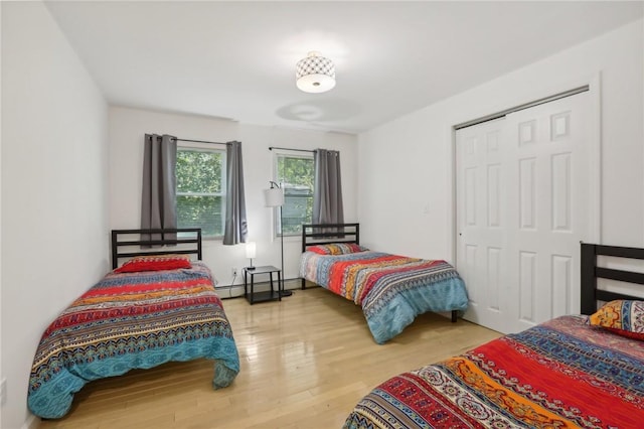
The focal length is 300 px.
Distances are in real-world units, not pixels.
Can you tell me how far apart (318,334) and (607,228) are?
8.28 ft

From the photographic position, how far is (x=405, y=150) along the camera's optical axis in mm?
4199

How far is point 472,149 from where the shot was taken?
3.31 meters

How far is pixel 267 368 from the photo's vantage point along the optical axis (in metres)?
2.39

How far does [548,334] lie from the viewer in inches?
67.5

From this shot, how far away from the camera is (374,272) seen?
3.17 m

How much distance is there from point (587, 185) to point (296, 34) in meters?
2.49

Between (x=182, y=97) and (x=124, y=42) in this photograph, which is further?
(x=182, y=97)

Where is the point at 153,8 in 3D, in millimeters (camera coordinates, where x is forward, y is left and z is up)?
(1940, 1073, 1310)

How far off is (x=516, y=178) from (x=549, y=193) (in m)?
0.32

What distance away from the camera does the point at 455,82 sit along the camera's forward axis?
307cm

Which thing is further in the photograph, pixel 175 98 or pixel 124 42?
pixel 175 98

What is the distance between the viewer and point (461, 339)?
2.88m

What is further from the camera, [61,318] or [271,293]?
[271,293]

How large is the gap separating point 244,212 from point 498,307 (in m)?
3.27

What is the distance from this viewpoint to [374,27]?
7.01ft

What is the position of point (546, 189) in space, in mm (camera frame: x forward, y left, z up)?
(2633, -1942, 213)

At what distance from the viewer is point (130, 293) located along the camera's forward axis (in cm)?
251

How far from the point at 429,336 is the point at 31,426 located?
2.95m

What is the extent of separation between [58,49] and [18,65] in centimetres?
67

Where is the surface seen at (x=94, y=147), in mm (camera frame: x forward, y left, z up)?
(3043, 2275, 668)

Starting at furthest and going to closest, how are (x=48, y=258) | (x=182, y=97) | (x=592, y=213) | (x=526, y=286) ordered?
1. (x=182, y=97)
2. (x=526, y=286)
3. (x=592, y=213)
4. (x=48, y=258)

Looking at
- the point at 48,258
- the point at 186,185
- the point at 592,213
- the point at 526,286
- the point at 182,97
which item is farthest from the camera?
the point at 186,185
